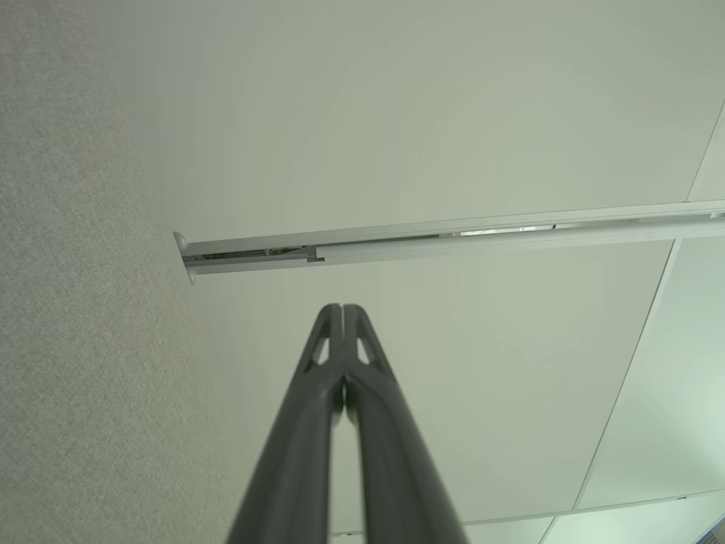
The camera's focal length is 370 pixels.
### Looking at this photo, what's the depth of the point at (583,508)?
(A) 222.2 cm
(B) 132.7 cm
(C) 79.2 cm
(B)

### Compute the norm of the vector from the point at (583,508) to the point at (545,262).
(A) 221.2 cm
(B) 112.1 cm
(B)

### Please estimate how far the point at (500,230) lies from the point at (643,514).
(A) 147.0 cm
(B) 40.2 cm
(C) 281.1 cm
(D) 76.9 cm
(A)

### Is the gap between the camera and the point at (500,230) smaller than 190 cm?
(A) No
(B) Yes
(B)

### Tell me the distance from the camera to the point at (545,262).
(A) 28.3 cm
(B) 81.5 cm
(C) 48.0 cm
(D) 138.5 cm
(B)

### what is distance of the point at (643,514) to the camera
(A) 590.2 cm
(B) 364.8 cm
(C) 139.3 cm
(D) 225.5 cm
(C)

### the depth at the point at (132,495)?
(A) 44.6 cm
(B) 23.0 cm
(B)

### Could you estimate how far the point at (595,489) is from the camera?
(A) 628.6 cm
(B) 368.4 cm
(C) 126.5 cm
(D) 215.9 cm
(C)

